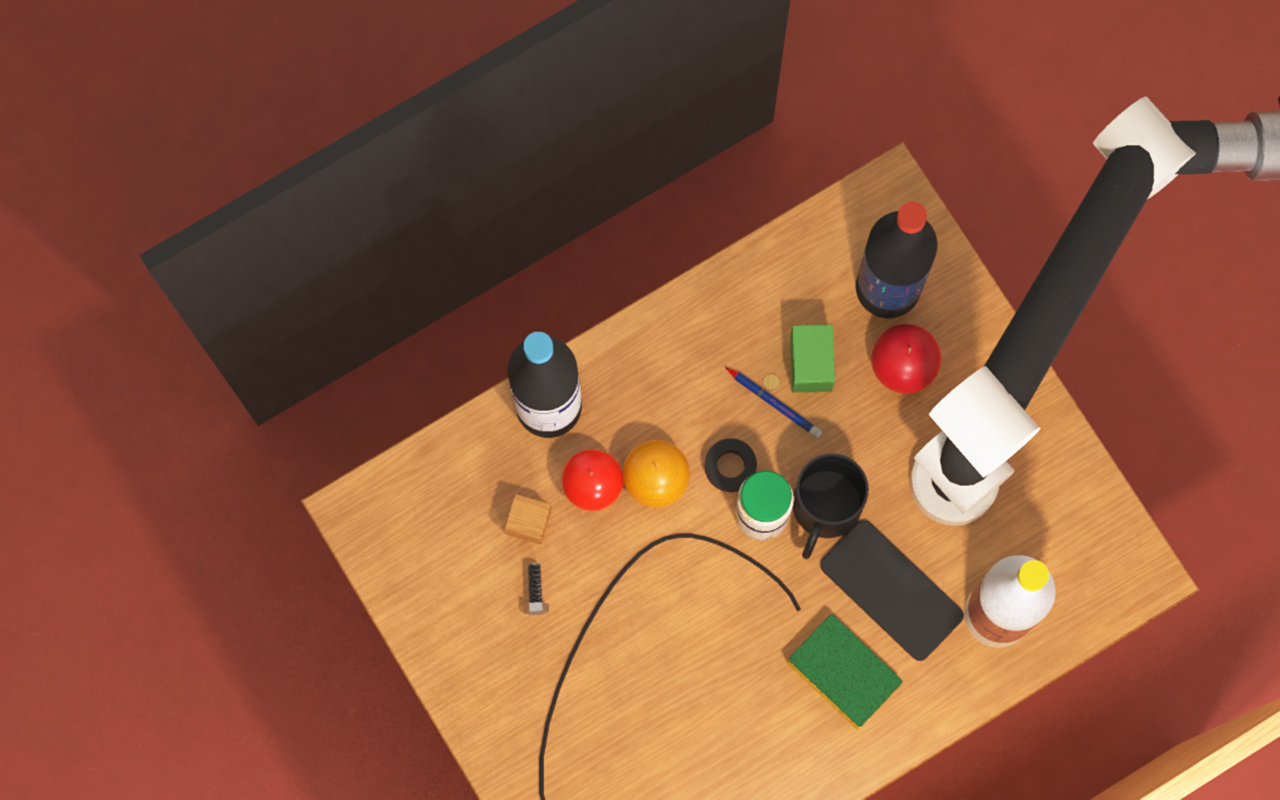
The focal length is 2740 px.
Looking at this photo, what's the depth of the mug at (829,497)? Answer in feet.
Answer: 10.2
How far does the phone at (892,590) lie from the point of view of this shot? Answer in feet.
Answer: 10.1
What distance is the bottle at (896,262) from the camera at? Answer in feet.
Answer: 9.7
